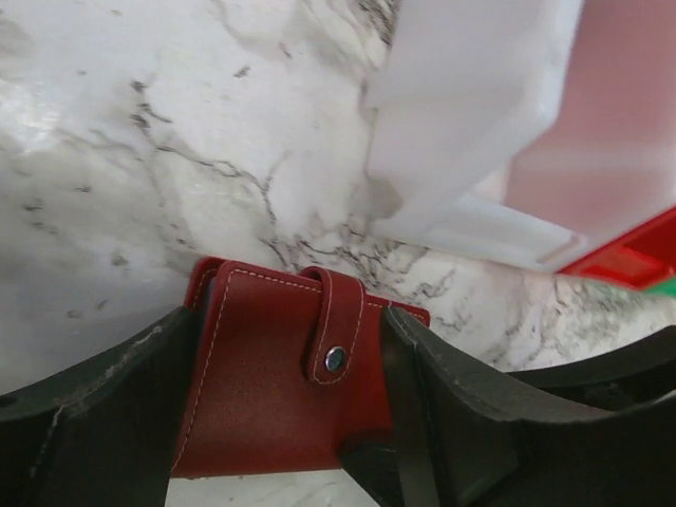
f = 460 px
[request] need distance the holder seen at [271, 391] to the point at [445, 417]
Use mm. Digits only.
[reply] 83
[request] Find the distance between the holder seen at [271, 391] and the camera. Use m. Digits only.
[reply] 0.154
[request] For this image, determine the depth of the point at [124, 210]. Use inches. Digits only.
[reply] 5.4
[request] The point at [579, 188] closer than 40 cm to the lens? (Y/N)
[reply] Y
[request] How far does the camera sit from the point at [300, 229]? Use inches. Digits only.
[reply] 7.0
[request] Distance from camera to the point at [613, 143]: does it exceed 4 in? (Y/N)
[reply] Y
